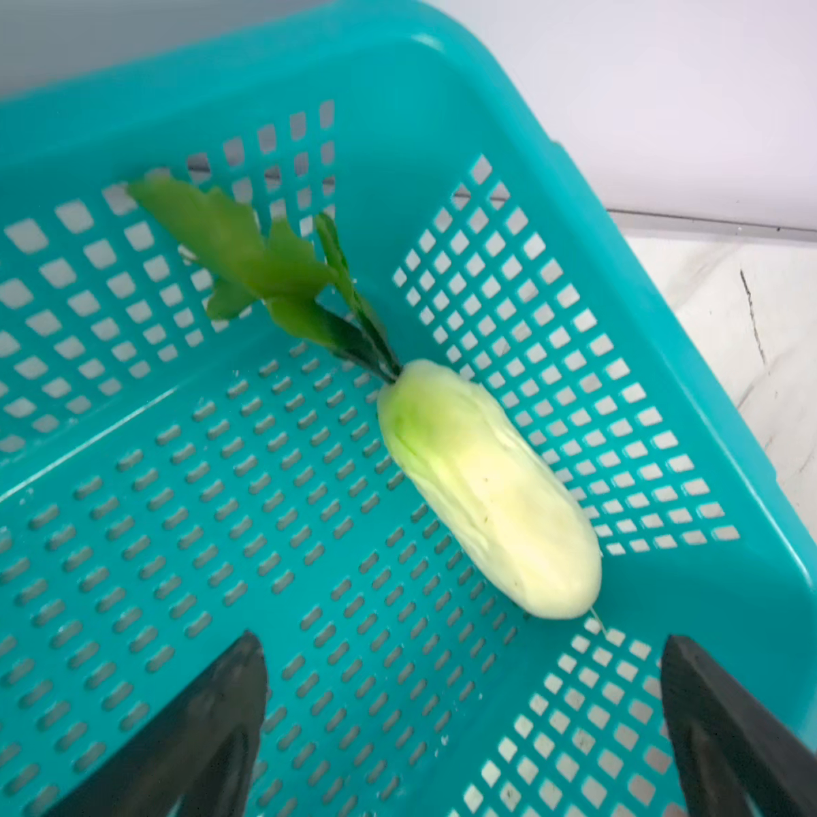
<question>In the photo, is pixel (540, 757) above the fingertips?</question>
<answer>no</answer>
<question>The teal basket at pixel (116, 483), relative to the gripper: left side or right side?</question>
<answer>left</answer>
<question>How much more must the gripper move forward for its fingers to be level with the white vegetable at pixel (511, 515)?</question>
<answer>8.6 centimeters</answer>
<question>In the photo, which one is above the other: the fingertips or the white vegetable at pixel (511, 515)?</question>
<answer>the white vegetable at pixel (511, 515)</answer>
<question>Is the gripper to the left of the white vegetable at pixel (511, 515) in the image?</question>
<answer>yes</answer>
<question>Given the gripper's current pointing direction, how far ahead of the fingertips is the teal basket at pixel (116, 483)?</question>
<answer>8.4 centimeters</answer>
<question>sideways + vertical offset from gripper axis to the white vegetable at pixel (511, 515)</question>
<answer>1.8 centimeters right / 3.4 centimeters down</answer>
